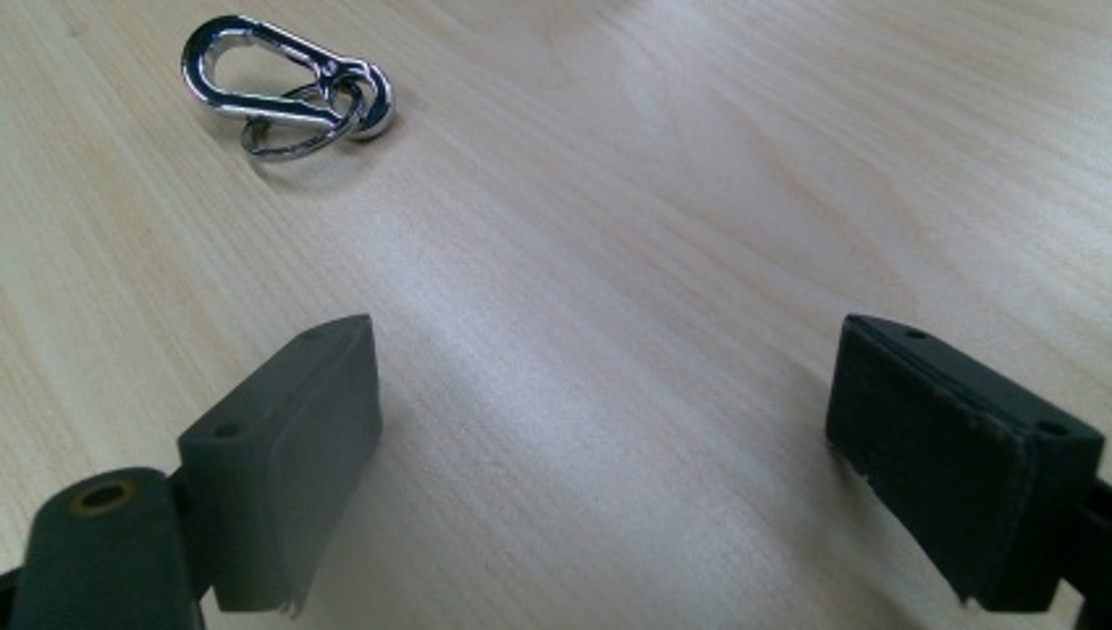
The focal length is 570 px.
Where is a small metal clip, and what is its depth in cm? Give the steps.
Pixel: (344, 74)
Endpoints: (183, 60), (376, 135)
Size in the image = sqrt((376 - 183)^2 + (135 - 60)^2) = 207 px
True size: about 4.6 cm
Distance from the camera = focal length * true size / size in the image = 570 * 4.6 / 207 = 12.7 cm
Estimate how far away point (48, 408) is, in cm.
10.5
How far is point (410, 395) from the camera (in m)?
0.105
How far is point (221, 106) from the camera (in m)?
0.130
